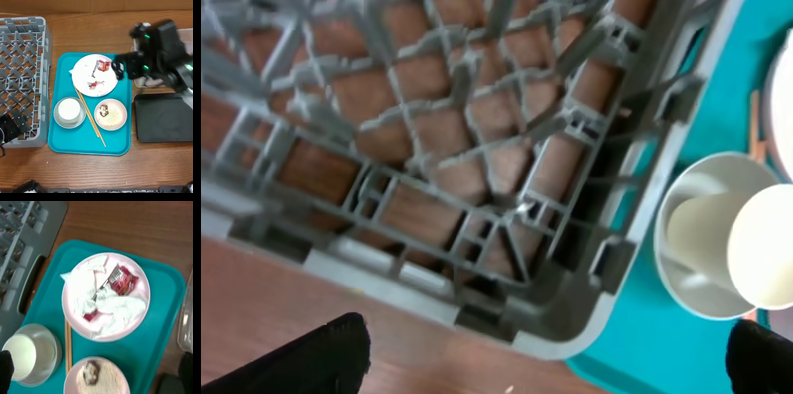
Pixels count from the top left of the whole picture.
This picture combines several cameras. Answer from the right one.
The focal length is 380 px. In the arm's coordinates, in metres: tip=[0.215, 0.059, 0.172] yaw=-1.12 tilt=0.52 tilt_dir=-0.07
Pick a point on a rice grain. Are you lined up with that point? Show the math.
Rice grain: pixel (510, 389)
Going straight down, the gripper lands at: (481, 247)
Offset right in the picture ≈ 0.024 m
Offset up in the picture ≈ -0.111 m
Picture right, in the arm's axes = (cos(yaw), sin(yaw)) = (cos(-1.12), sin(-1.12)) = (0.436, -0.900)
Picture up, in the arm's axes = (-sin(yaw), cos(yaw)) = (0.900, 0.436)
Move = offset right × picture right + offset up × picture up = 0.024 × (0.436, -0.900) + (-0.111) × (0.900, 0.436) = (-0.089, -0.070) m
New position = tip + move = (0.215, 0.059) + (-0.089, -0.070) = (0.126, -0.011) m
Distance to move = √((-0.089)² + (-0.070)²) = 0.113 m
Lined up (within 0.02 m)? 0.113 ≥ 0.02, so no
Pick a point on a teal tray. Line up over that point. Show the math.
Teal tray: pixel (675, 351)
Going straight down, the gripper lands at: (481, 247)
Offset right in the picture ≈ 0.163 m
Offset up in the picture ≈ -0.095 m
Picture right, in the arm's axes = (cos(yaw), sin(yaw)) = (cos(-1.12), sin(-1.12)) = (0.436, -0.900)
Picture up, in the arm's axes = (-sin(yaw), cos(yaw)) = (0.900, 0.436)
Move = offset right × picture right + offset up × picture up = 0.163 × (0.436, -0.900) + (-0.095) × (0.900, 0.436) = (-0.014, -0.188) m
New position = tip + move = (0.215, 0.059) + (-0.014, -0.188) = (0.201, -0.129) m
Distance to move = √((-0.014)² + (-0.188)²) = 0.189 m
Lined up before moving (within 0.02 m)? 0.189 ≥ 0.02, so no
